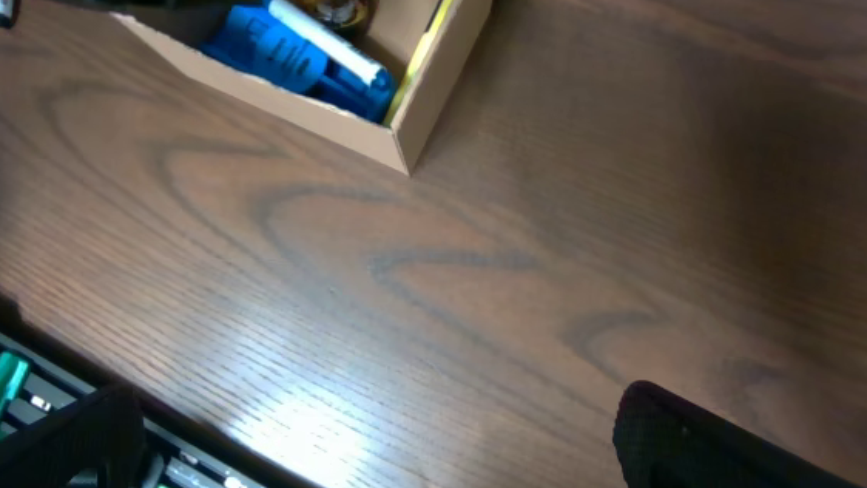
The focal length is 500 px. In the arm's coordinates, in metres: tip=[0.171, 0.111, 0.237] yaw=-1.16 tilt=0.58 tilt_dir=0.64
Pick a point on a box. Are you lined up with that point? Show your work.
Box: at (391, 145)
Spot straight below the gripper: (428, 338)
Gap right in the image ≈ -0.018 m
Gap up in the image ≈ 0.111 m
Image right, in the arm's axes = (cos(yaw), sin(yaw)) = (cos(-1.16), sin(-1.16)) = (0.399, -0.917)
Image up, in the arm's axes = (-sin(yaw), cos(yaw)) = (0.917, 0.399)
Move = gap right × image right + gap up × image up = -0.018 × (0.399, -0.917) + 0.111 × (0.917, 0.399) = (0.095, 0.061) m
Goal = tip + move = (0.171, 0.111) + (0.095, 0.061) = (0.266, 0.172) m
Length of the move = √(0.095² + 0.061²) = 0.113 m
Lined up (within 0.02 m)? 0.113 ≥ 0.02, so no
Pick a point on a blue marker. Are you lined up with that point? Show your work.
Blue marker: at (350, 59)
Spot straight below the gripper: (428, 338)
Gap right in the image ≈ -0.047 m
Gap up in the image ≈ 0.178 m
Image right, in the arm's axes = (cos(yaw), sin(yaw)) = (cos(-1.16), sin(-1.16)) = (0.399, -0.917)
Image up, in the arm's axes = (-sin(yaw), cos(yaw)) = (0.917, 0.399)
Move = gap right × image right + gap up × image up = -0.047 × (0.399, -0.917) + 0.178 × (0.917, 0.399) = (0.144, 0.114) m
Goal = tip + move = (0.171, 0.111) + (0.144, 0.114) = (0.315, 0.225) m
Length of the move = √(0.144² + 0.114²) = 0.184 m
Lined up (within 0.02 m)? 0.184 ≥ 0.02, so no
